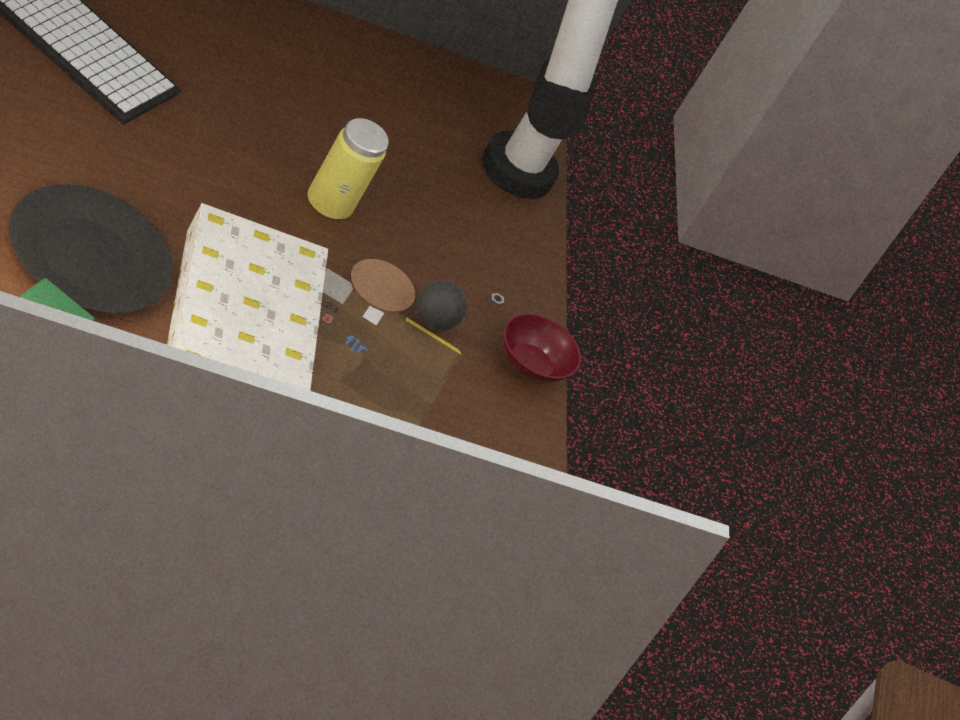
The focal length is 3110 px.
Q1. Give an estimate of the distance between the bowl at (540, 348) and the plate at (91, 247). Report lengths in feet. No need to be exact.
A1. Around 2 feet.

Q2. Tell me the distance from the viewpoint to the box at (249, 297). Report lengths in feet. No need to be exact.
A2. Around 14 feet.

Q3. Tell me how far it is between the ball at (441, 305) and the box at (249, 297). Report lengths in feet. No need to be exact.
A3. Around 1 foot.

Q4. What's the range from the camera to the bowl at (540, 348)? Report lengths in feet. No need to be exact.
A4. Around 15 feet.

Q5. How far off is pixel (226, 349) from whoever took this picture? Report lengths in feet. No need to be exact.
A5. Around 14 feet.

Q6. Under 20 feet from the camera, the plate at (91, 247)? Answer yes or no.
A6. Yes.

